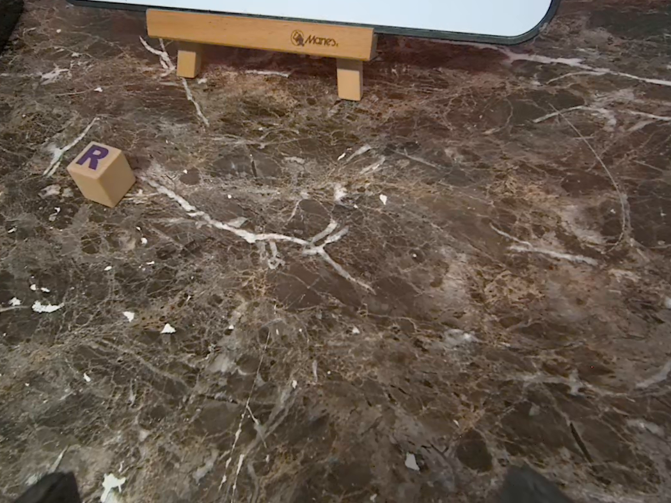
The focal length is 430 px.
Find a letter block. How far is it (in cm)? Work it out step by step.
Position in the image: (102, 175)
Endpoints: (83, 193), (123, 153)
Apparent span = sqrt((123 - 83)^2 + (193 - 153)^2) = 57 px
Real span ≈ 4.0 cm
Distance from the camera = focal length * real span / apparent span = 430 * 4.0 / 57 = 30.2 cm
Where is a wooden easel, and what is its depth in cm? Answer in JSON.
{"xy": [336, 41], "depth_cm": 32.1}
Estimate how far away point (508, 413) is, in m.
0.215
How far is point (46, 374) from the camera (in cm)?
24.9
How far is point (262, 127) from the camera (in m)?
0.354
